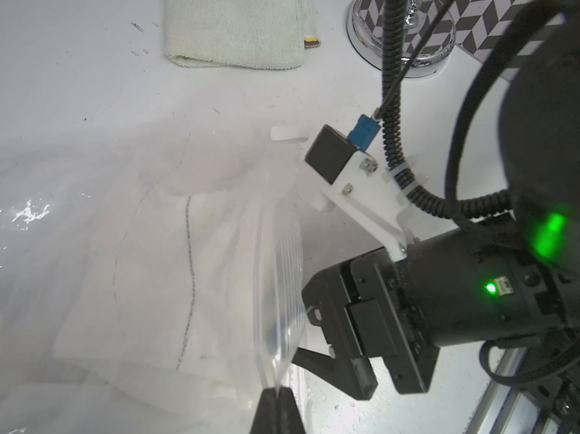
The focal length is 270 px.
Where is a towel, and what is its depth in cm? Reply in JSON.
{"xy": [246, 24], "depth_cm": 35.3}
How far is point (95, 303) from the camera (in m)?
0.235
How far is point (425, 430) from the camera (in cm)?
23.3
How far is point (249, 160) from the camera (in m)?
0.296
